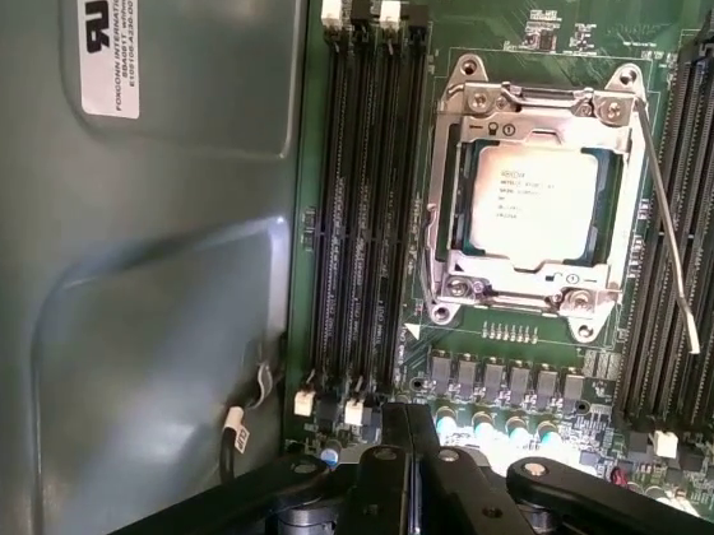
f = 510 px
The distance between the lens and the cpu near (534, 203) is 180mm.
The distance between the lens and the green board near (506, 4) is 178mm.
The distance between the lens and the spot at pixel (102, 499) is 111mm.
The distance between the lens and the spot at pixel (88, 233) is 93mm.
